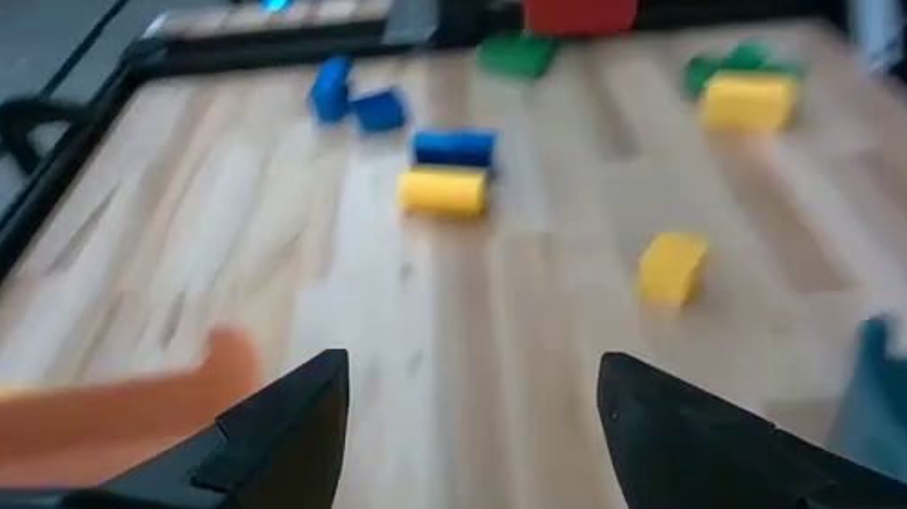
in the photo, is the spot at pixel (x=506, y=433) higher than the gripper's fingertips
No.
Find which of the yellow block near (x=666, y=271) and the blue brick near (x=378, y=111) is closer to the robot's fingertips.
The yellow block.
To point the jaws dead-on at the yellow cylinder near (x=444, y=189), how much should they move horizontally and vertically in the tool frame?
Right by 0.1 inches; down by 1.3 inches.
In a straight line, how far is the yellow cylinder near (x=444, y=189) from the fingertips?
12.9 inches.
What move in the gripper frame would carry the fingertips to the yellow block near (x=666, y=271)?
Right by 5.3 inches; down by 2.5 inches; forward by 9.2 inches.
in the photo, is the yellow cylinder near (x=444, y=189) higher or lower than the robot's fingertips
Higher.
